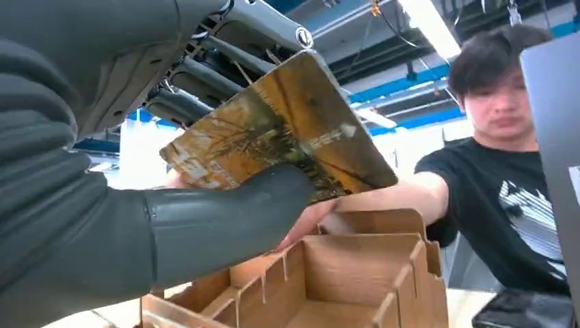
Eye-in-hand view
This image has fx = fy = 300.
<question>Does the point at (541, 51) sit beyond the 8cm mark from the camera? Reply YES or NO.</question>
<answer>YES</answer>
